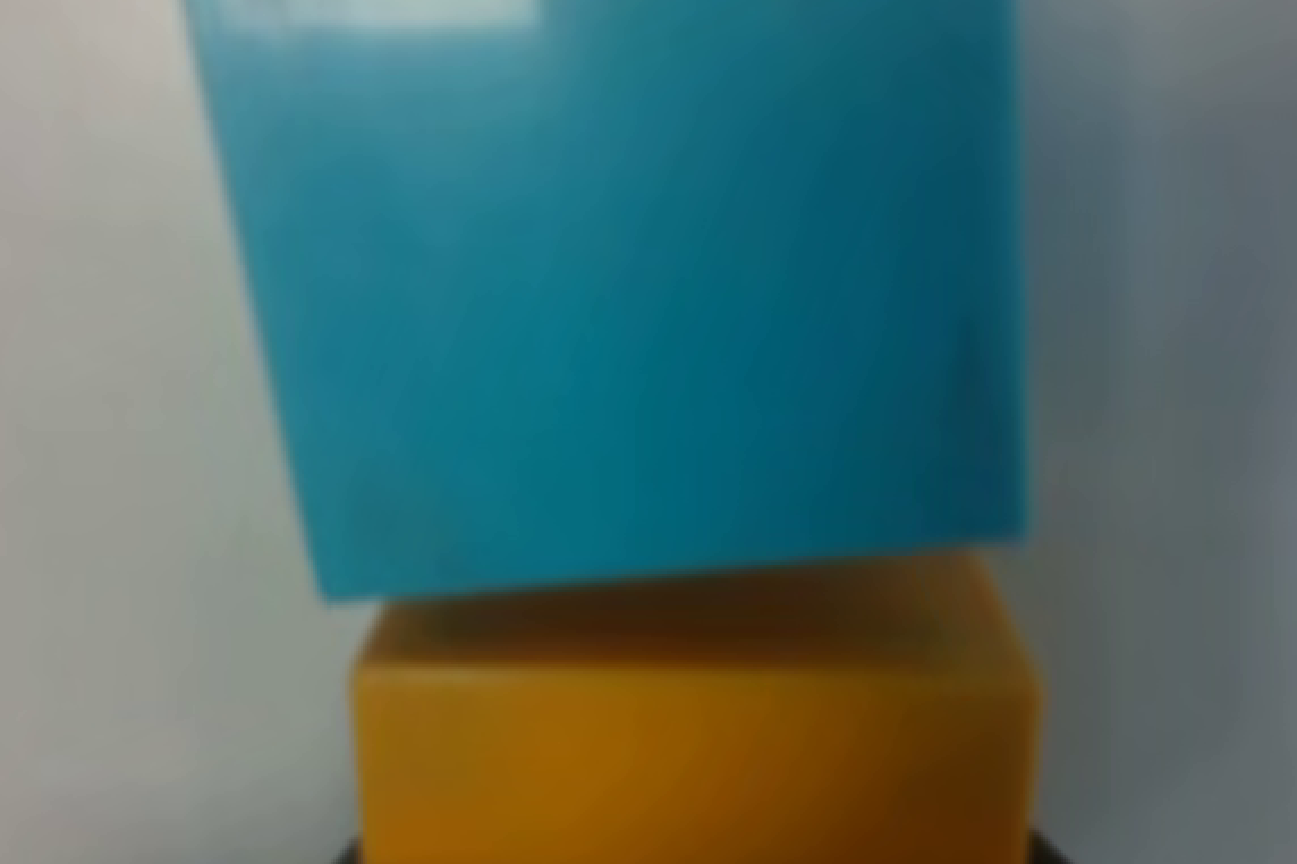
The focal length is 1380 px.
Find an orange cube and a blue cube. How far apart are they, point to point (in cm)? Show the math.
Orange cube: pixel (690, 815), depth: about 8.0 cm
Blue cube: pixel (622, 273), depth: about 7.2 cm
Offset across the image: about 3.0 cm
Depth offset = 8.0 - 7.2 = 0.8 cm
Distance = sqrt(offset across the image^2 + depth offset^2) = sqrt(3.0^2 + 0.8^2) = 3.1 cm
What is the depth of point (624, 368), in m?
0.07
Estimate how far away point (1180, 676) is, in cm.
11.8
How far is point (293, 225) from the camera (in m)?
0.07
